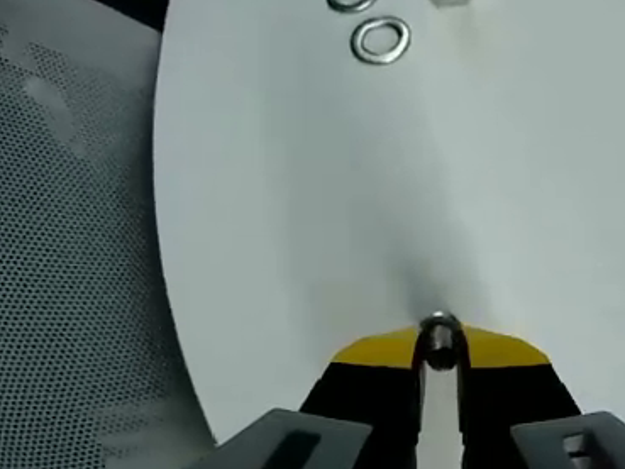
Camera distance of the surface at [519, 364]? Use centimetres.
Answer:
It's roughly 7.8 cm from the lens.
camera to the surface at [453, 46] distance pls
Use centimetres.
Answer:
Maybe 16.7 cm.
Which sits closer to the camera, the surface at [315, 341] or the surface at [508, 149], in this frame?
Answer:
That's the surface at [508, 149].
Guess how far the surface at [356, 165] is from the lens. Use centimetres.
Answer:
It's 17.8 cm away.
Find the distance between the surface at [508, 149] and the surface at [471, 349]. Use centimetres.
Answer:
It's about 10.8 cm.
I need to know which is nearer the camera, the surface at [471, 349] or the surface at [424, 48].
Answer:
The surface at [471, 349], I think.
